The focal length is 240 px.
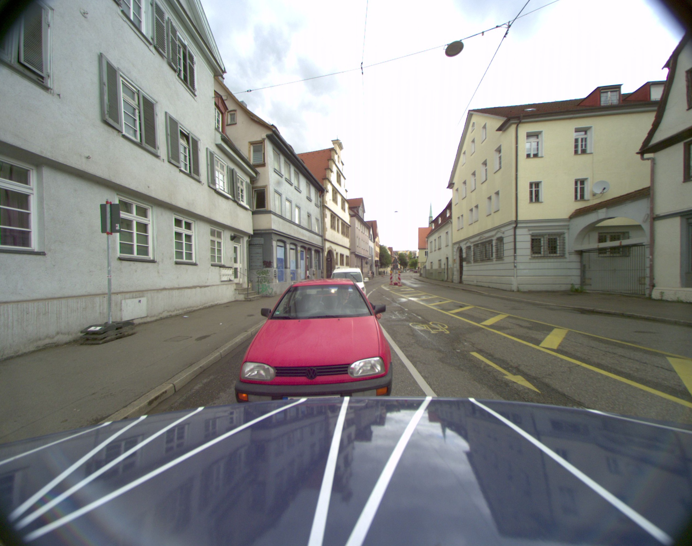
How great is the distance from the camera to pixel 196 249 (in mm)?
9245

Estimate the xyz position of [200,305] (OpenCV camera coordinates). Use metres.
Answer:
(-5.59, 1.15, 9.23)

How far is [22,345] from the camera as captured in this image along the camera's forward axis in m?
4.23

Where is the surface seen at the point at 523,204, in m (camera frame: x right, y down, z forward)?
(11.09, -4.50, 15.26)

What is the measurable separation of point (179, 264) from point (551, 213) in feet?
65.4

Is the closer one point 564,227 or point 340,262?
point 564,227

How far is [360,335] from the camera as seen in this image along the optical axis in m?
3.04

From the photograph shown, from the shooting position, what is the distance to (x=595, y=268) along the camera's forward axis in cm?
1498

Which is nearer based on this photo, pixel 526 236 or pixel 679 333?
pixel 679 333

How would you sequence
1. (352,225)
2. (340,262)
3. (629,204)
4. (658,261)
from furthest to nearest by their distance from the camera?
(352,225), (340,262), (629,204), (658,261)

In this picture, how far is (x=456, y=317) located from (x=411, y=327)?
2232 mm

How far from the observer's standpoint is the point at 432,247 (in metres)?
38.6

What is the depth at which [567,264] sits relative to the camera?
15148 millimetres

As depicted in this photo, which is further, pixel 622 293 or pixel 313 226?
pixel 313 226

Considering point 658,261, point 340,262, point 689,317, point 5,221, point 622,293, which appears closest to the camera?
point 5,221

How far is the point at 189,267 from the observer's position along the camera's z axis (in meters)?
8.92

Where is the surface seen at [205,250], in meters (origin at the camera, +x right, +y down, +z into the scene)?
(-5.71, -1.01, 9.81)

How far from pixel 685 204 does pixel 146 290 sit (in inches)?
762

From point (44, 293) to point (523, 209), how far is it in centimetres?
2045

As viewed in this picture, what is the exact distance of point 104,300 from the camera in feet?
16.9

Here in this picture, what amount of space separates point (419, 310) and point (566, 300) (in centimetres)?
811

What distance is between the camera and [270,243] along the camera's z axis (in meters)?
14.2

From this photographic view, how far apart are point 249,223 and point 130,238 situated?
23.1ft
